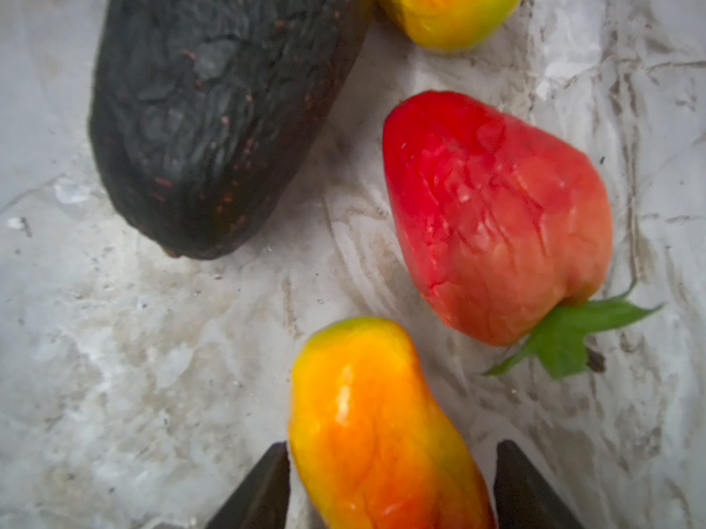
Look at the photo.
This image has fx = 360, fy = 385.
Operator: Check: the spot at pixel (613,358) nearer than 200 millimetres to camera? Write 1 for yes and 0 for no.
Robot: 1
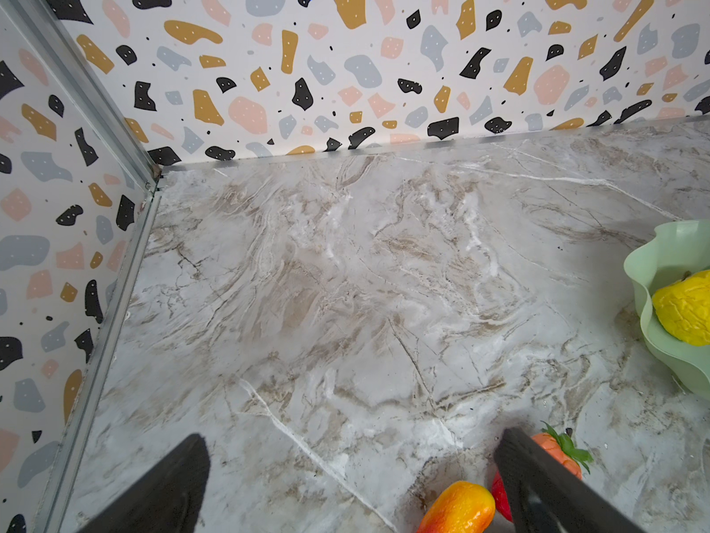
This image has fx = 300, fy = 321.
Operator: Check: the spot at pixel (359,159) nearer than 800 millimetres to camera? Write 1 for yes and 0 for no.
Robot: 1
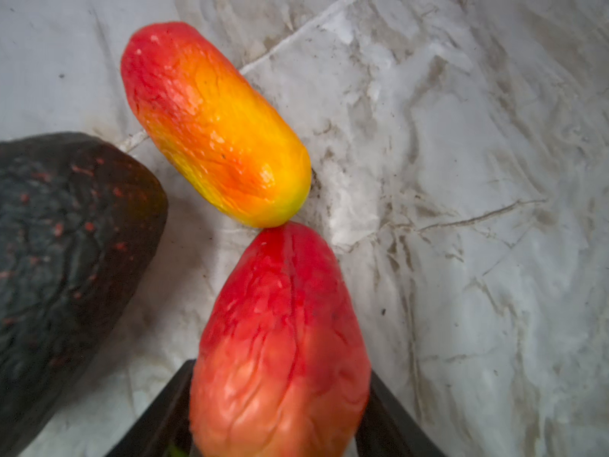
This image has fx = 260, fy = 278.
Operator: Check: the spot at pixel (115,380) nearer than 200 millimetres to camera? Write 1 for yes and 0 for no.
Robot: 1
